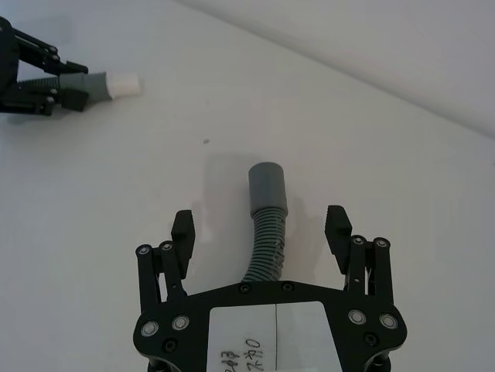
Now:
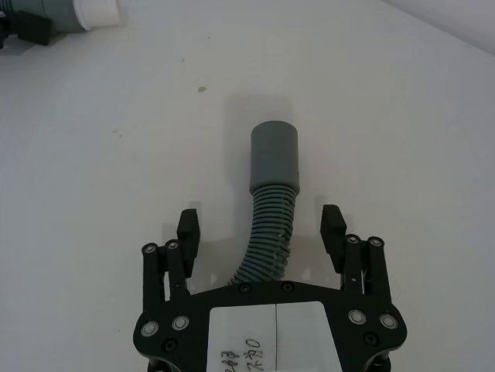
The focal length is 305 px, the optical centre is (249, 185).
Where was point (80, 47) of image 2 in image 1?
[107, 112]
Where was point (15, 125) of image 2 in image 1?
[57, 174]
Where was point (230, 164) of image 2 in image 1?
[231, 198]
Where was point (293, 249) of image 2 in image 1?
[286, 259]
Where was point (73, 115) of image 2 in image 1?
[105, 164]
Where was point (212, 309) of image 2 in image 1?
on the gripper
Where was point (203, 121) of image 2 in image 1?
[209, 166]
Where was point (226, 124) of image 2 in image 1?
[226, 168]
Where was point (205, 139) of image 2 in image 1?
[211, 180]
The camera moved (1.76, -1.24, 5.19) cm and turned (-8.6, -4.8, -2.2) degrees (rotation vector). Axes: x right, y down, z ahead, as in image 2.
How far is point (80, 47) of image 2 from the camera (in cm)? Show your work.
In image 1: (107, 112)
Lens distortion: small
Corrected for the turn = (107, 112) rotated by (8.6, 4.8, 2.2) degrees = (135, 60)
Parallax in x = 135 - 80 = 55 px
Pixels from centre = 135 - 249 = -114 px
Depth = (focal length * move right - pixels from centre * move ahead) / parallax = (305 * 1.76 - (-114) * 5.19) / 55 = (536.8 - (-591.66)) / 55 = 1128.46 / 55 = 20.5 cm
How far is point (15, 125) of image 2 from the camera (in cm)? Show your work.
In image 1: (57, 174)
Lens distortion: small
Corrected for the turn = (57, 174) rotated by (8.6, 4.8, 2.2) degrees = (89, 122)
Parallax in x = 89 - 15 = 74 px
Pixels from centre = 89 - 249 = -160 px
Depth = (focal length * move right - pixels from centre * move ahead) / parallax = (305 * 1.76 - (-160) * 5.19) / 74 = (536.8 - (-830.4)) / 74 = 1367.2 / 74 = 18.5 cm
